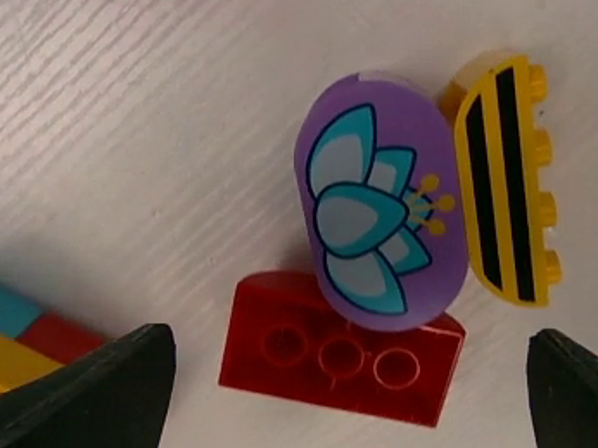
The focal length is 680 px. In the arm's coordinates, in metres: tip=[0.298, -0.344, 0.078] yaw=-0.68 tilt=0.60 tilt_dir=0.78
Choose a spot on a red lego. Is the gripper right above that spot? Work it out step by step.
Red lego: at (294, 350)
Spot straight below the gripper: (342, 306)
Error right in the image ≈ -0.013 m
Error up in the image ≈ -0.017 m
Image right, in the arm's axes = (cos(yaw), sin(yaw)) = (cos(-0.68), sin(-0.68)) = (0.778, -0.629)
Image up, in the arm's axes = (-sin(yaw), cos(yaw)) = (0.629, 0.778)
Move = error right × image right + error up × image up = -0.013 × (0.778, -0.629) + (-0.017) × (0.629, 0.778) = (-0.021, -0.005) m
Goal = tip + move = (0.298, -0.344) + (-0.021, -0.005) = (0.277, -0.349) m
Length of the move = √((-0.021)² + (-0.005)²) = 0.022 m
Lined up (within 0.02 m)? 0.022 ≥ 0.02, so no
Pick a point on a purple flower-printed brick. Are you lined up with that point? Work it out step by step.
Purple flower-printed brick: at (374, 146)
Spot straight below the gripper: (342, 306)
Error right in the image ≈ 0.008 m
Error up in the image ≈ 0.040 m
Image right, in the arm's axes = (cos(yaw), sin(yaw)) = (cos(-0.68), sin(-0.68)) = (0.778, -0.629)
Image up, in the arm's axes = (-sin(yaw), cos(yaw)) = (0.629, 0.778)
Move = error right × image right + error up × image up = 0.008 × (0.778, -0.629) + 0.040 × (0.629, 0.778) = (0.031, 0.026) m
Goal = tip + move = (0.298, -0.344) + (0.031, 0.026) = (0.329, -0.318) m
Length of the move = √(0.031² + 0.026²) = 0.040 m
Lined up (within 0.02 m)? 0.040 ≥ 0.02, so no
